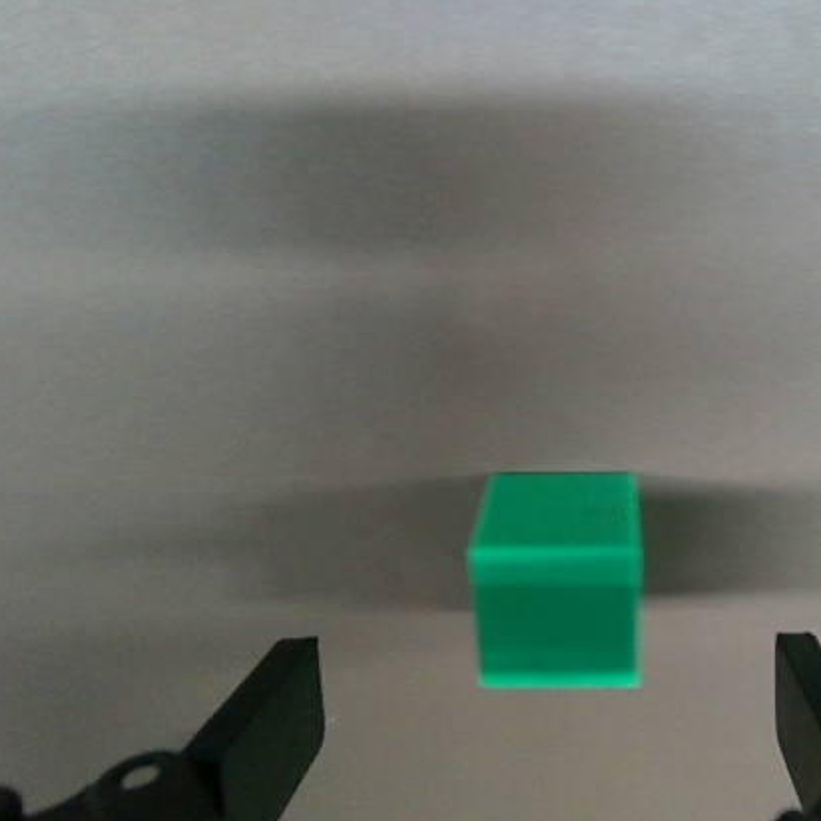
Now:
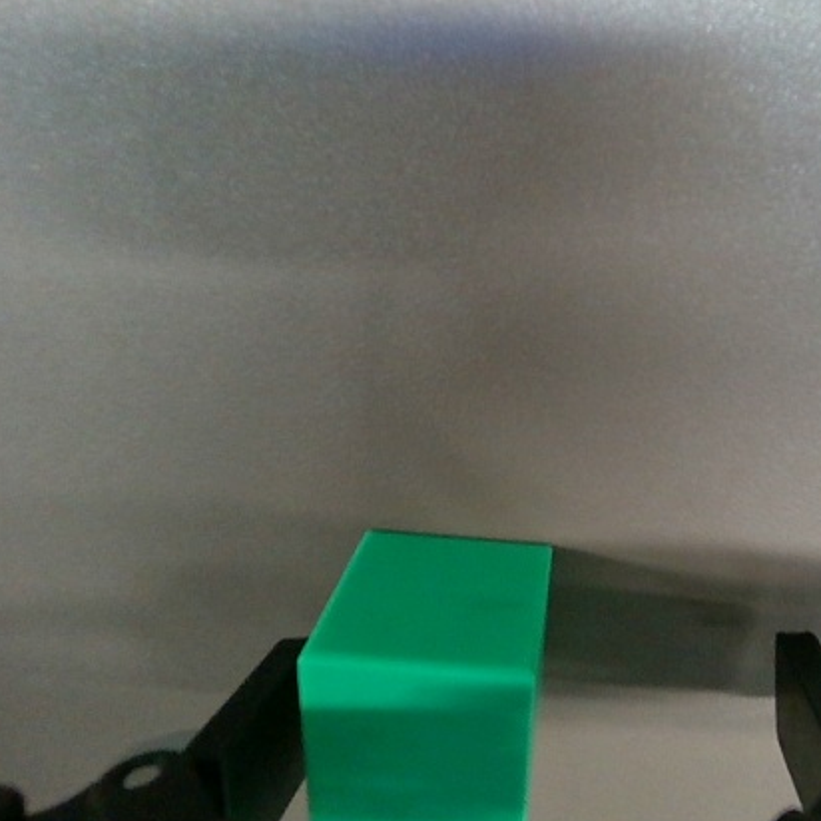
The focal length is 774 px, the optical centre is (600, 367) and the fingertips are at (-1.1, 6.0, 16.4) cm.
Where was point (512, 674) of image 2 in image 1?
[623, 549]
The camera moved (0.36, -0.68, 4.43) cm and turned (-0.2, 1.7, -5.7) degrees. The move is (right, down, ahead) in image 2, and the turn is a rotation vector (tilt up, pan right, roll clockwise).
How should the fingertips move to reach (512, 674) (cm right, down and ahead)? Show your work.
Same point in image 1: (623, 549)
Lens distortion: small
With the camera's turn undone = (623, 549) rotated by (0.2, -1.7, 5.7) degrees = (582, 546)
Shift in y = 546 - 674 = -128 px
Pixels from centre = 546 - 367 = 179 px
Depth = (focal length * move down - pixels from centre * move ahead) / shift = (774 * (-0.68) - 179 * 4.43) / (-128) = (-526.32 - 792.97) / (-128) = -1319.29 / (-128) = 10.3 cm
Right of the camera = (x - centre x) * depth / focal length = (512 - 600) * 10.3 / 774 = -1.2 cm
Down from the camera = (y - centre y) * depth / focal length = (674 - 367) * 10.3 / 774 = 4.1 cm
Offset = (right, down, depth) - fingertips = (-1.2, 4.1, 10.3) - (-1.1, 6.0, 16.4) = (-0.1, -1.9, -6.1) cm
Between the fingers? no
